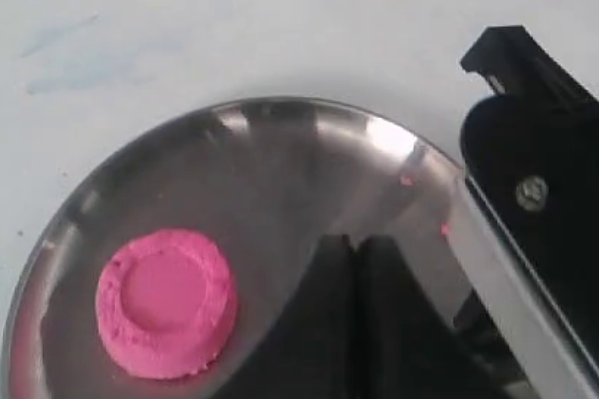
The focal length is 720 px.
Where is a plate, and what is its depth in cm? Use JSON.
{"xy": [267, 175], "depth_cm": 42.7}
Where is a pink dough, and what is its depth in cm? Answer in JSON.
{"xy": [165, 296], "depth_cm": 35.0}
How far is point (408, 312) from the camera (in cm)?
9.0
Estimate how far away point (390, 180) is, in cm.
43.2
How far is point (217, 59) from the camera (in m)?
0.480
